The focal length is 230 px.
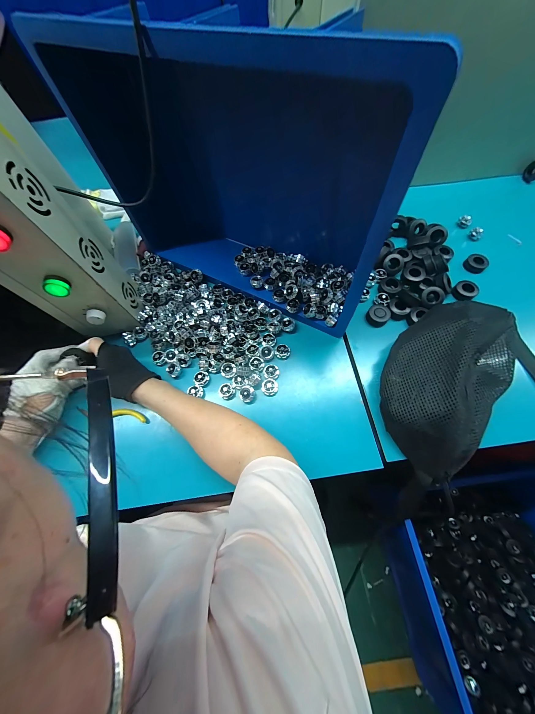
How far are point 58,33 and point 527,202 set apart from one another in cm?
88.2

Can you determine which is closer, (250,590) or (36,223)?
(250,590)

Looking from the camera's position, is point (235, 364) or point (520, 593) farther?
point (520, 593)

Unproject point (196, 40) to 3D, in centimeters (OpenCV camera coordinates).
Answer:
(-5.4, -24.0, 17.7)

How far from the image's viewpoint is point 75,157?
31.87 inches

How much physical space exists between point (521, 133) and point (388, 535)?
1165 mm

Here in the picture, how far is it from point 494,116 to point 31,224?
772mm

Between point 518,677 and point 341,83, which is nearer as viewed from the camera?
point 341,83

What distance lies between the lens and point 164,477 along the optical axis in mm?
344

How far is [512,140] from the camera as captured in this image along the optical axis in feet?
1.54

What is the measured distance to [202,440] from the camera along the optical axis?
0.30 metres

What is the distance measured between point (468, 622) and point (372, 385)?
0.76m

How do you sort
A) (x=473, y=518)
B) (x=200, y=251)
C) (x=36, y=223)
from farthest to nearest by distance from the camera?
(x=473, y=518)
(x=200, y=251)
(x=36, y=223)

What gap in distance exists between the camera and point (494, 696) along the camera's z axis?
0.55 m

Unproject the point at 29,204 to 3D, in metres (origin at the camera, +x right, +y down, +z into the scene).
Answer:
(-0.258, -0.166, 0.254)

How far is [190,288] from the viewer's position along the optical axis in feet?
1.45

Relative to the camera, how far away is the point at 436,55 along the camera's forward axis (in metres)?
0.13

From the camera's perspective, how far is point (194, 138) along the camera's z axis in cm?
31.9

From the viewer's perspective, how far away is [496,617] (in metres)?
0.58

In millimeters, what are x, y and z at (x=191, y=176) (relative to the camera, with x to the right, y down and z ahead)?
(-129, -306, 394)

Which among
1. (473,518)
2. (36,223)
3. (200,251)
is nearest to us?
(36,223)

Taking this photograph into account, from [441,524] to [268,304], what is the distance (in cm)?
88.5

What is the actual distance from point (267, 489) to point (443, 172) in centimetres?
74.7
